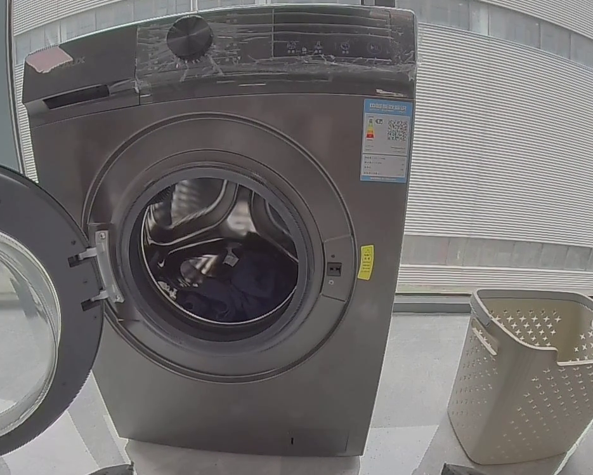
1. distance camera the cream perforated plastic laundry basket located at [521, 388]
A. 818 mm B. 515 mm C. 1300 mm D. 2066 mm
B
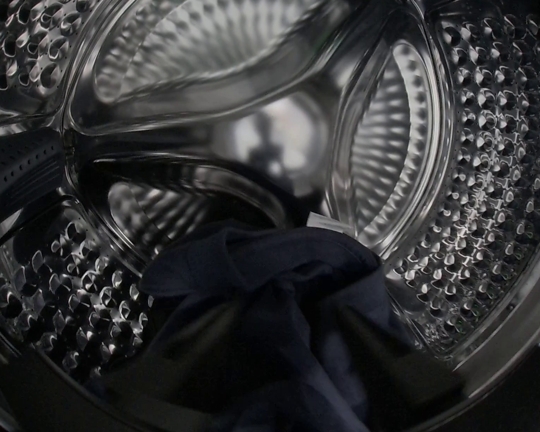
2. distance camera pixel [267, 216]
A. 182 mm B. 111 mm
A
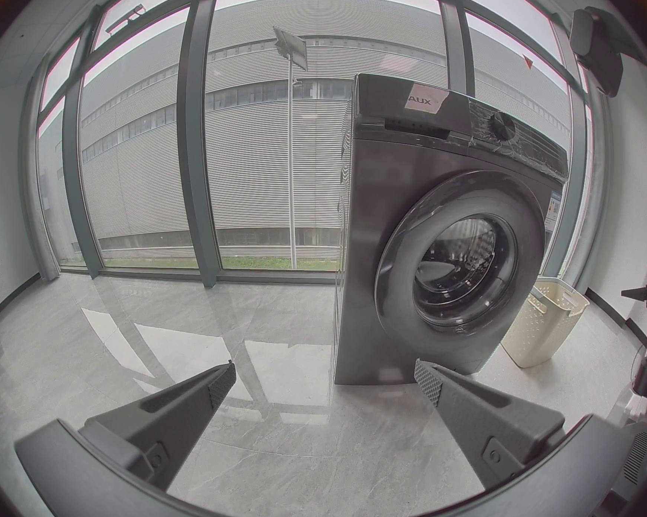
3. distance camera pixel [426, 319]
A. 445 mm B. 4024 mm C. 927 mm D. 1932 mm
A
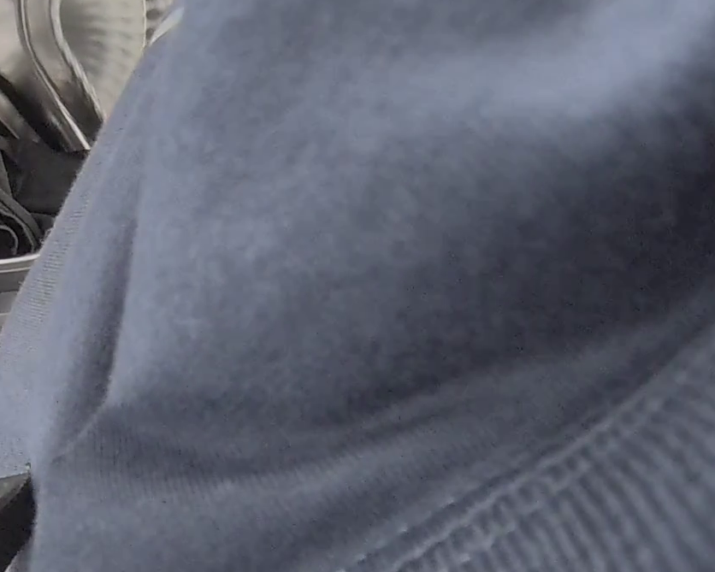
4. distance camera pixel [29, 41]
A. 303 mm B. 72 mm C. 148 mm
A
